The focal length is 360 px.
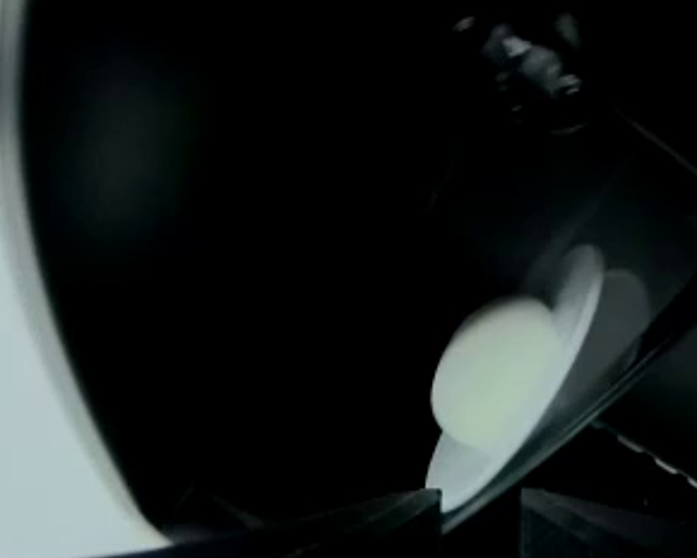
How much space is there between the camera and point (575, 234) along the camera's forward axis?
0.270 meters

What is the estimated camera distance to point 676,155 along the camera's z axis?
204 mm

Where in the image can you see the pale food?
(498, 374)

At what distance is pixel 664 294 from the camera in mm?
235

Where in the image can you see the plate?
(582, 330)

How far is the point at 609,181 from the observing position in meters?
0.244

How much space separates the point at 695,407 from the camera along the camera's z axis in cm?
24.5

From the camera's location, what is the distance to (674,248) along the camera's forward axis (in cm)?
22.3
